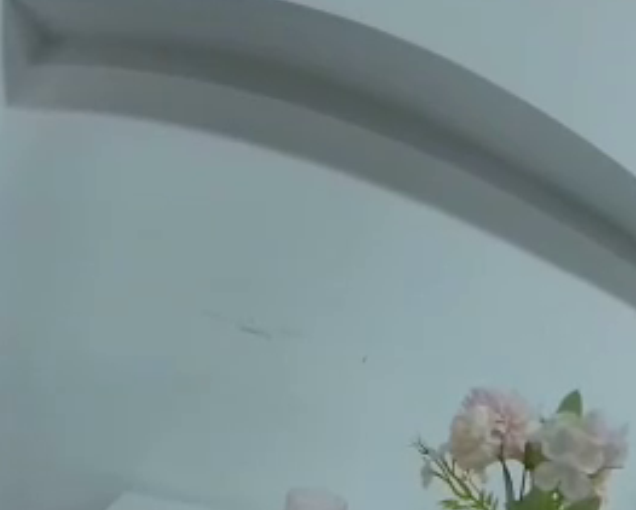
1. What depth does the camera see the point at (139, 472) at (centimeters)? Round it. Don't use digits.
Fifty centimetres.
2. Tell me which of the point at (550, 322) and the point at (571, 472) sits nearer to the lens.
The point at (571, 472).
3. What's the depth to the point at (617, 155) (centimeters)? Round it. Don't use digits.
Fifty-three centimetres.
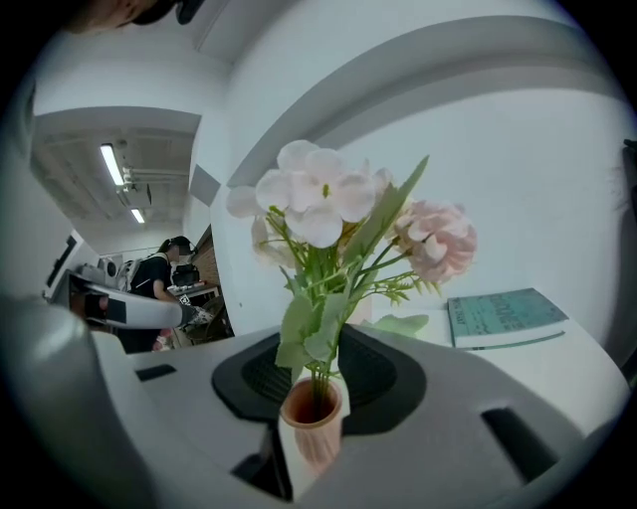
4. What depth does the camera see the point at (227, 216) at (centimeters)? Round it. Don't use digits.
Eighty centimetres.
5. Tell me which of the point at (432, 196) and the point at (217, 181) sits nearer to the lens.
The point at (432, 196).
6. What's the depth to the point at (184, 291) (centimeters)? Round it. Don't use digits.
One hundred sixty centimetres.
